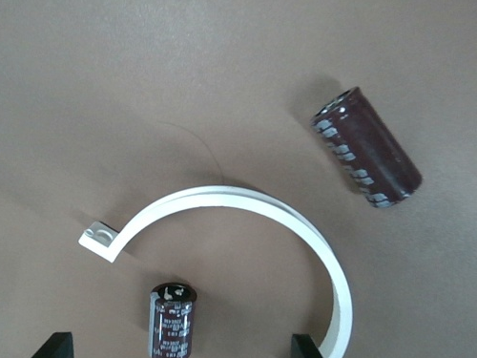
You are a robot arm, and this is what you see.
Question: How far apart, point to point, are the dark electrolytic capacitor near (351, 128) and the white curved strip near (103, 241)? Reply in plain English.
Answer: Best guess: 15.9 cm.

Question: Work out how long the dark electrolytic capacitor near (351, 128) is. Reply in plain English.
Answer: close to 6.3 cm

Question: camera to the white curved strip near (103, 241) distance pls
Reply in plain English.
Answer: Roughly 23.5 cm.

